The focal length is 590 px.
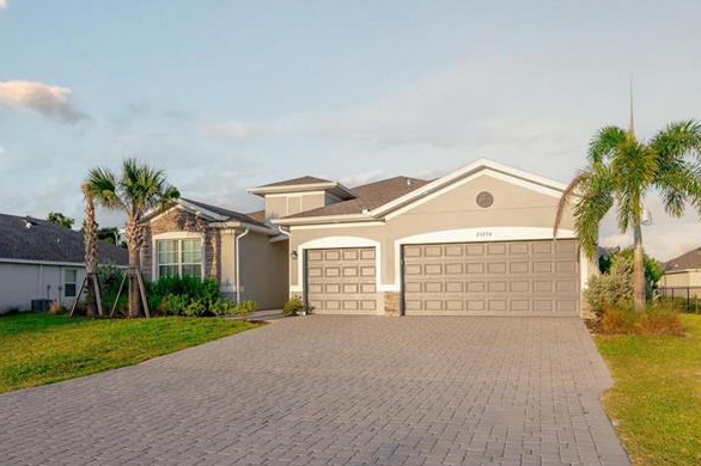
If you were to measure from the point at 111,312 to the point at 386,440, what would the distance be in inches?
711

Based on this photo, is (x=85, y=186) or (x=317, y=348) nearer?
(x=317, y=348)

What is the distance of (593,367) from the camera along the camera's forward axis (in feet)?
37.6

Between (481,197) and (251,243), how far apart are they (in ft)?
32.2

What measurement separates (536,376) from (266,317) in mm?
12580

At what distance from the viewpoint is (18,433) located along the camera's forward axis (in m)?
6.86

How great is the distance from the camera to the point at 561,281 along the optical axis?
19.2m

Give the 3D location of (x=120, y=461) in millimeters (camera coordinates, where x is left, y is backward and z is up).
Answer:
(2347, -5726, -2339)

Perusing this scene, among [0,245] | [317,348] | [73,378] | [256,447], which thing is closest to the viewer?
[256,447]

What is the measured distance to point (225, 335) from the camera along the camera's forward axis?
1644 centimetres

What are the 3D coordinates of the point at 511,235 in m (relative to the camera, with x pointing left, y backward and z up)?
(-5.26, -19.70, -0.16)

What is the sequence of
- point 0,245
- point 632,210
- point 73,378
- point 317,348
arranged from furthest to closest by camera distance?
point 0,245, point 632,210, point 317,348, point 73,378

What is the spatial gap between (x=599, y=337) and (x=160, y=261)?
17550 mm

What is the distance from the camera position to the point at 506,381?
33.5 ft

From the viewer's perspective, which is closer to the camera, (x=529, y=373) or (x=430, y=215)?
(x=529, y=373)

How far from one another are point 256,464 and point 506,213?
1563 cm

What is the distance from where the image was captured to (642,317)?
16.0m

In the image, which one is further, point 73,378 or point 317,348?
point 317,348

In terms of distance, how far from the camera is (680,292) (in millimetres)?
49088

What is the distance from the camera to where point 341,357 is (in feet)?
42.4

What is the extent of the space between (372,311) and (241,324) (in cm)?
512

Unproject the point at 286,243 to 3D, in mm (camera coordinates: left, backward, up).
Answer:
(2999, -27256, -540)

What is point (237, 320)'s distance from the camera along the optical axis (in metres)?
19.2
